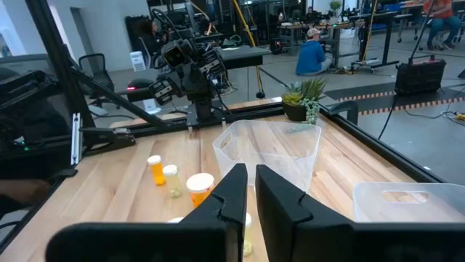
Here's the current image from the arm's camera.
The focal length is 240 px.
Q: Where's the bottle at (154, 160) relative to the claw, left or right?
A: left
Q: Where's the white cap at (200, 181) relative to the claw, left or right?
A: left
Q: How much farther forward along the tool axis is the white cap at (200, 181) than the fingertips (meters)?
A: 0.232 meters
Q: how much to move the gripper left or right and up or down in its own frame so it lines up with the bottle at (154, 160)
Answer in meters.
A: 0.166 meters to the left, 0.166 meters down
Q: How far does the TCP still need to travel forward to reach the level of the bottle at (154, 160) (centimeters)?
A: 33.2 centimeters
